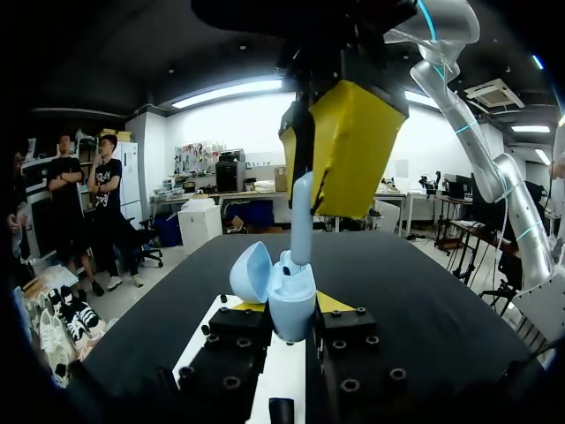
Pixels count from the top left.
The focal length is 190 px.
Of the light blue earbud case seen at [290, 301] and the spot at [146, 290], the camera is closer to the light blue earbud case seen at [290, 301].
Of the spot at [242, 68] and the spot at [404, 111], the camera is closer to the spot at [404, 111].
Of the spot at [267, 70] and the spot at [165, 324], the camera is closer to the spot at [165, 324].
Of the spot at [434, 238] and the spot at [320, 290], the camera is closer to the spot at [320, 290].
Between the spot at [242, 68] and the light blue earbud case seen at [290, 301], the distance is 319.2 centimeters.
